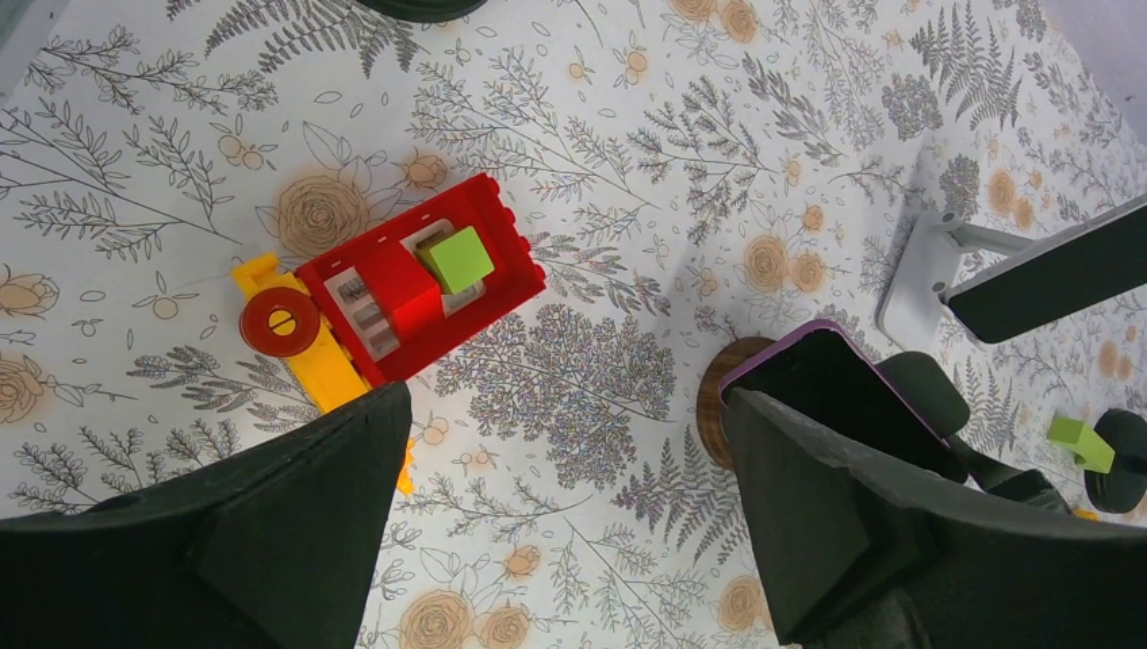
Taking the green block located at <456, 260> as reference, the phone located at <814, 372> appears on the right side in the photo.
the on-screen vertical direction for getting the green block located at <456, 260> to the phone is down
